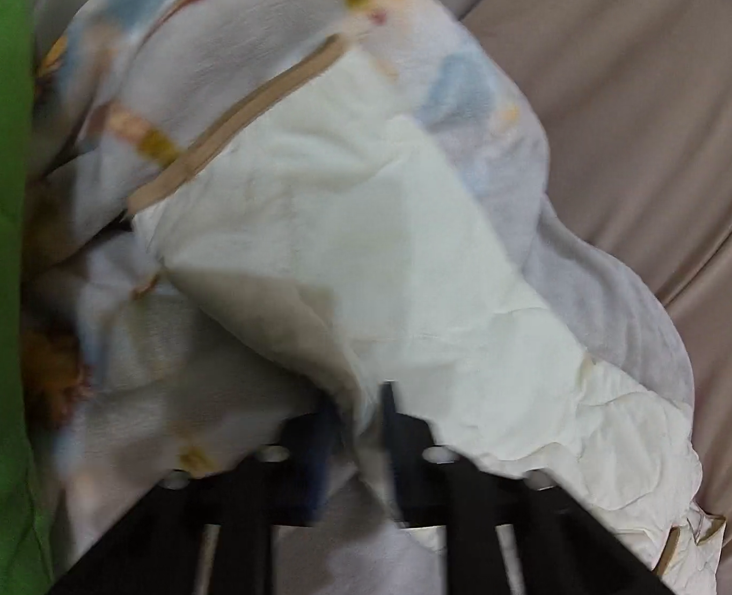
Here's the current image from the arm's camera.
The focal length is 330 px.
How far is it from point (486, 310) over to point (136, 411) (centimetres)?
17.3
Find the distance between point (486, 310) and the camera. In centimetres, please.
17.3
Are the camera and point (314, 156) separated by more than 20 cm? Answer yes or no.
no
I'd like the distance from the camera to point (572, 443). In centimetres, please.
18.1
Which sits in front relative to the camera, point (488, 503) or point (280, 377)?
point (488, 503)
